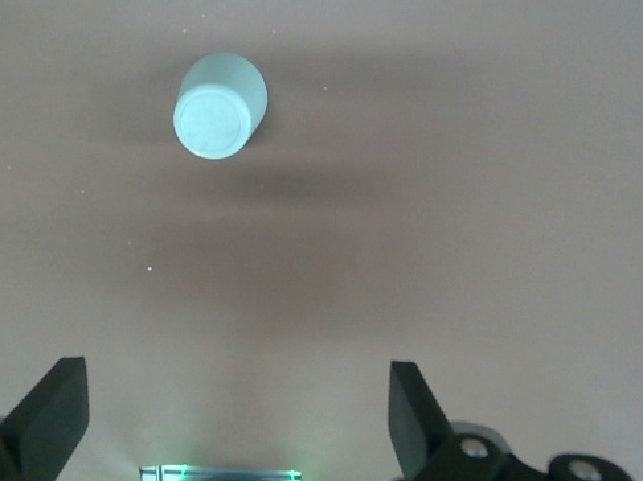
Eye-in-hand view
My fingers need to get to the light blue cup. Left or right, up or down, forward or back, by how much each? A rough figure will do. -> 3 centimeters left, 10 centimeters up, 21 centimeters forward.
